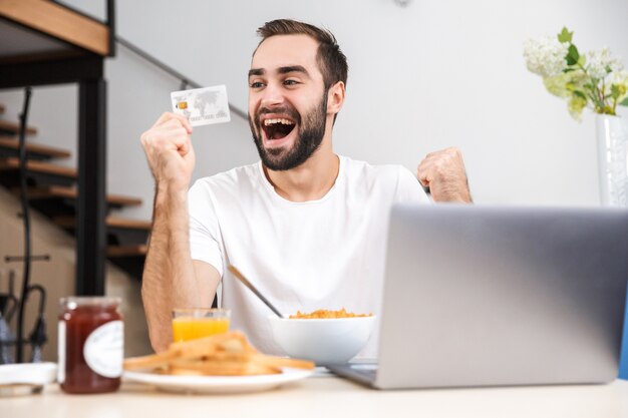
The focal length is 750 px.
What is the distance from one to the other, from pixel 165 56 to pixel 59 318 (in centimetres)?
417

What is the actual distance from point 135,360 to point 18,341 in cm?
299

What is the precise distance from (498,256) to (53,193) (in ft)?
13.3

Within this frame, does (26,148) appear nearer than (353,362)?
No

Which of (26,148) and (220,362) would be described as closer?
(220,362)

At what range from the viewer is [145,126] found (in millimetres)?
4734

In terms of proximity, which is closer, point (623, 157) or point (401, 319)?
point (401, 319)

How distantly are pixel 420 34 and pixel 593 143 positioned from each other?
1.09 metres

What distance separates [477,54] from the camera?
4012 mm

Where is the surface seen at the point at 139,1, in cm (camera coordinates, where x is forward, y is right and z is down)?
(488, -113, -135)

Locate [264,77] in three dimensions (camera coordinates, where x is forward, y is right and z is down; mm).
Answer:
(1971, -130, -344)

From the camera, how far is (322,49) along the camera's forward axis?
82.0 inches

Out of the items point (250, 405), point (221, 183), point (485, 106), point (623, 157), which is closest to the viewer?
point (250, 405)

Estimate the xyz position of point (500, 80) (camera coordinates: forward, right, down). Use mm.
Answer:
(3963, 981, -677)

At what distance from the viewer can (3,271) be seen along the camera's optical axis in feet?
15.2

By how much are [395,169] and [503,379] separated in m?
1.13

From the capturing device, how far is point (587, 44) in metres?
3.83

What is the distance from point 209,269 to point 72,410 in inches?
39.6

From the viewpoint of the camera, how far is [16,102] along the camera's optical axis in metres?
5.16

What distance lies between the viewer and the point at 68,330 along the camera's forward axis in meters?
0.80

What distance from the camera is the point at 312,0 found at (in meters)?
4.40

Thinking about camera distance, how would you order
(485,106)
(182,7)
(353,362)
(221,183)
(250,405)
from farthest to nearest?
(182,7) → (485,106) → (221,183) → (353,362) → (250,405)

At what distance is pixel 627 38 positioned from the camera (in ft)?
12.3
